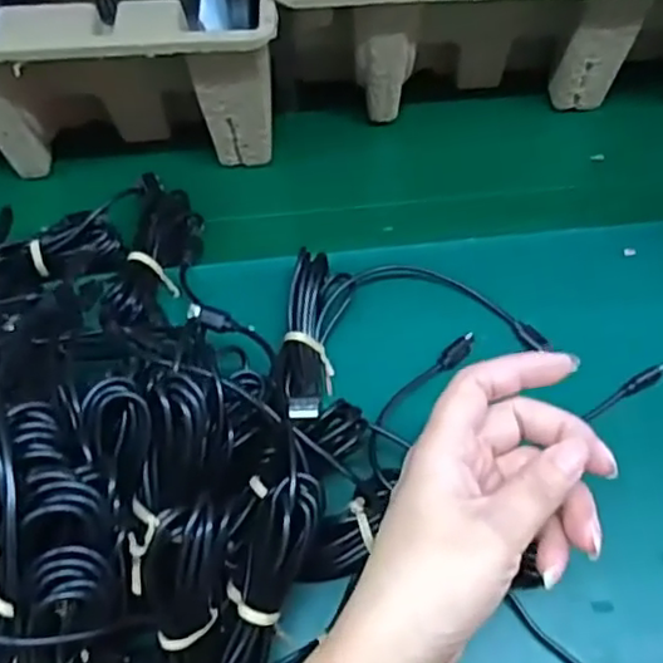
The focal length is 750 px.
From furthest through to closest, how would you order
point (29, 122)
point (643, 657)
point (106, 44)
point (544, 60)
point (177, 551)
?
point (544, 60), point (29, 122), point (106, 44), point (643, 657), point (177, 551)

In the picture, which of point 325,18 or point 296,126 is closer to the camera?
point 325,18

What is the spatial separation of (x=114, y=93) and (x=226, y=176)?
0.086 m

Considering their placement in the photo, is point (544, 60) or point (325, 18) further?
point (544, 60)

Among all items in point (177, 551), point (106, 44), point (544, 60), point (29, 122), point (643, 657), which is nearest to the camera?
point (177, 551)

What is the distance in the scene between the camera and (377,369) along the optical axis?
0.399 metres

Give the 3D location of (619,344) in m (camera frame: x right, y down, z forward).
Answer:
(0.168, 0.007, 0.426)

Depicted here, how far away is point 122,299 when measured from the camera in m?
0.400

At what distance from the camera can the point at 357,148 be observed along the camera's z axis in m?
0.517

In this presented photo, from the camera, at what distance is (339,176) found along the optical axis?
52.1 centimetres

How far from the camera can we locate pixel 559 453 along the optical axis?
0.925 ft

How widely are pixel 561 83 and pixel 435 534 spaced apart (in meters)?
0.336

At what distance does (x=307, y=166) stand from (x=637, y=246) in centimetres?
22.5

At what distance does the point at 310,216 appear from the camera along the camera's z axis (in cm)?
52.6

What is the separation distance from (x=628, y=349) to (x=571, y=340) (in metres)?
0.033

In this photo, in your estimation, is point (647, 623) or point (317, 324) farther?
point (317, 324)

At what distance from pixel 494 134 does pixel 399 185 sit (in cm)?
7.4

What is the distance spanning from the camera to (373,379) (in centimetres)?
39.6

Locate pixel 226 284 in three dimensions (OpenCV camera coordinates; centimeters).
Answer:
(-5.9, -2.7, 42.9)

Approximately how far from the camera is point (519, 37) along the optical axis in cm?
46.5

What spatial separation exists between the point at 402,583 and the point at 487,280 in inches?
8.72

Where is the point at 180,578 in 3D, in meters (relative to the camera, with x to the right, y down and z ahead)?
(-0.054, 0.088, 0.274)

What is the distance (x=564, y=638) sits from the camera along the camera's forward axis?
12.74 inches
